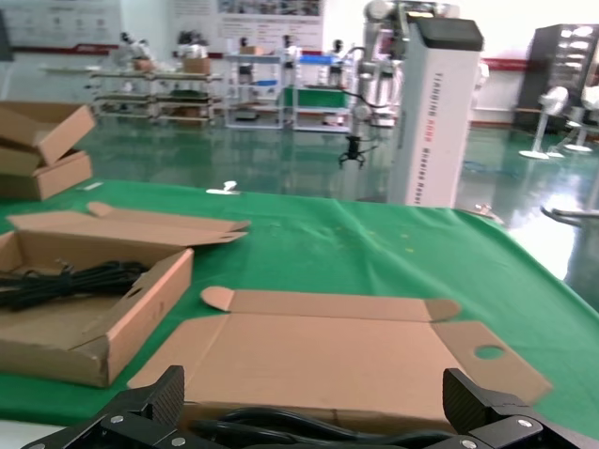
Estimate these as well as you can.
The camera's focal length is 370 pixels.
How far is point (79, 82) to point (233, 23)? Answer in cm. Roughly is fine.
178
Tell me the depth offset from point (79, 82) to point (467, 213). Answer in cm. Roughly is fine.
-317
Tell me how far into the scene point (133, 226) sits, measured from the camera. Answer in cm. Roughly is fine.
53
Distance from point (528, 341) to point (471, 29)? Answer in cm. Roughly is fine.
140
